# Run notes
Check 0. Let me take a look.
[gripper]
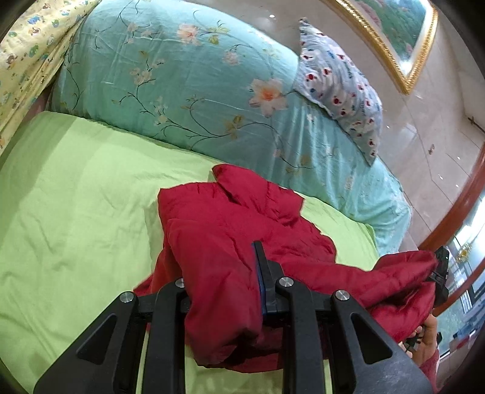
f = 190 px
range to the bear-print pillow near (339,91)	44 centimeters
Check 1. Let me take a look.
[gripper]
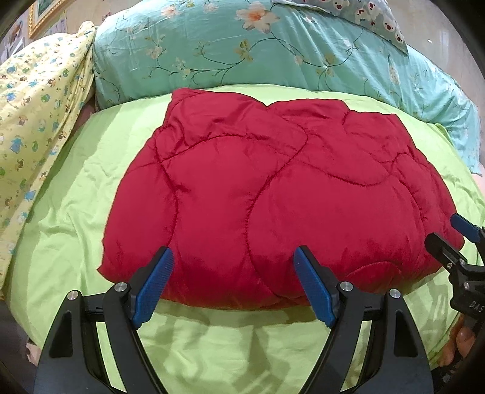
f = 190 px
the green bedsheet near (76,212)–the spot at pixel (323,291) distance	37 centimeters
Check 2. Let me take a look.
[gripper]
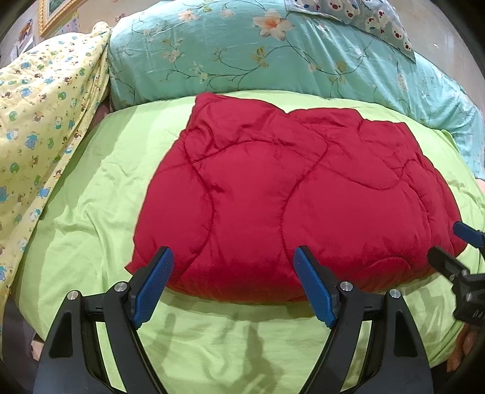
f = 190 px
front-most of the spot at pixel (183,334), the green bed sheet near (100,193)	the spot at pixel (183,334)
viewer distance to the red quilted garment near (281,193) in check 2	17 centimeters
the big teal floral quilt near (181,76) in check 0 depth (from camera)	34 centimeters
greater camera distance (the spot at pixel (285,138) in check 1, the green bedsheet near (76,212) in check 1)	the green bedsheet near (76,212) in check 1
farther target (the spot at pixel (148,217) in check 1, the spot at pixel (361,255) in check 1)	the spot at pixel (148,217) in check 1
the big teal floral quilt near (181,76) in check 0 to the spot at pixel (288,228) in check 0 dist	40 centimeters
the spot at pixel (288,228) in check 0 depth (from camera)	37 centimeters
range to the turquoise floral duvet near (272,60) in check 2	43 centimeters
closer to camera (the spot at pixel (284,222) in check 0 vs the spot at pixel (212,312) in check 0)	the spot at pixel (212,312) in check 0
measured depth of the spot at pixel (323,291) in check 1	7 centimeters
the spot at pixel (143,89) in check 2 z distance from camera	50 centimeters
